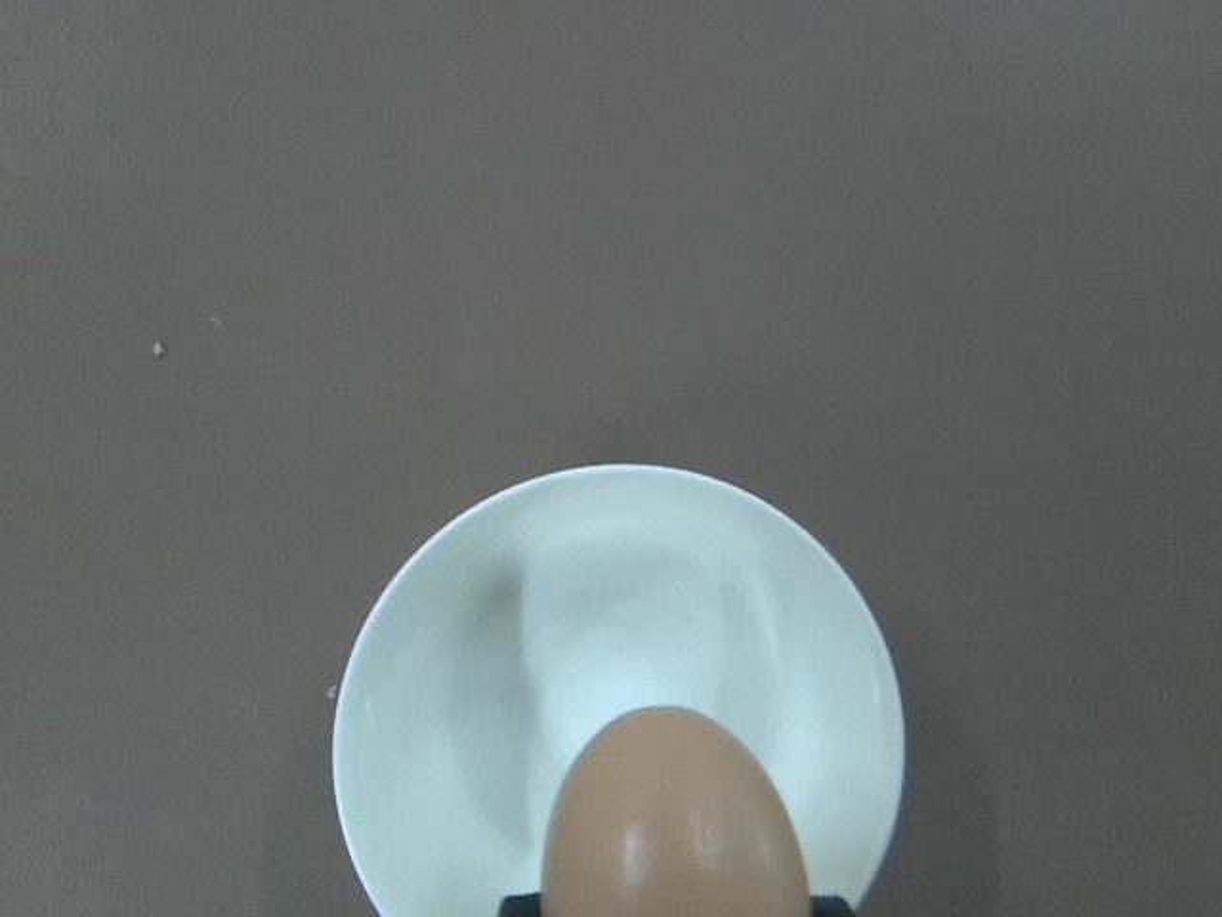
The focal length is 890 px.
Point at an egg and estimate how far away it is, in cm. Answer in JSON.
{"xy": [669, 826], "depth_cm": 14.2}
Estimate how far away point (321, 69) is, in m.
0.242
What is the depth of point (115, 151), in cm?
23.9
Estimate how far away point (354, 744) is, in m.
0.192
